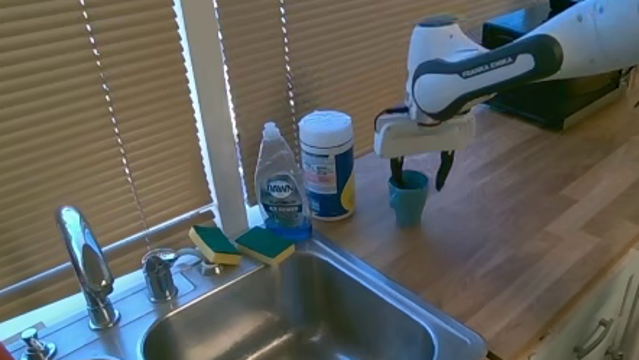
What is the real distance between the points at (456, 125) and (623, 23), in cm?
41.5
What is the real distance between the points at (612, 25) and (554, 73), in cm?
9.6
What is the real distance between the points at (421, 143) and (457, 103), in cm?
22.1
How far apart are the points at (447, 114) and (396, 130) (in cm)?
17.7
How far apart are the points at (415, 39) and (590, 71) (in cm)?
31.4
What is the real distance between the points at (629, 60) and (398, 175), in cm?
49.1
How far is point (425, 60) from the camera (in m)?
1.008
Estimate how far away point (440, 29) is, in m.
0.985
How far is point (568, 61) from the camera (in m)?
0.805
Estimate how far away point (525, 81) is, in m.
0.832
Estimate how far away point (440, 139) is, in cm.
112.2
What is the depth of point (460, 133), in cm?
113.1
